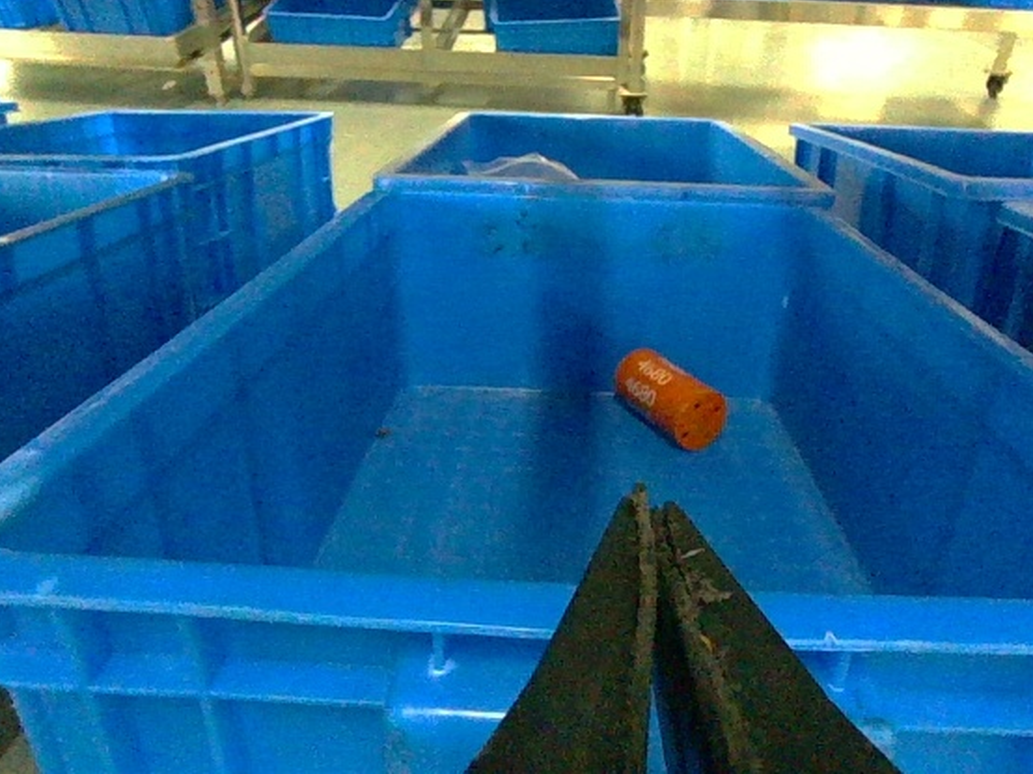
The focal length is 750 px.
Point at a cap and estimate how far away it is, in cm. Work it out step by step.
Location: (672, 400)
Edges: (617, 367), (721, 433)
Apparent size = √((721 - 617)² + (433 - 367)²) = 123 px
True size ≈ 8.9 cm
Distance from the camera = focal length × true size / apparent size = 750 × 8.9 / 123 = 54.3 cm
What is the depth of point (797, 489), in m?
0.476
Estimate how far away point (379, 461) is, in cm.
49.4
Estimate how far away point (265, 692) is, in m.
0.161
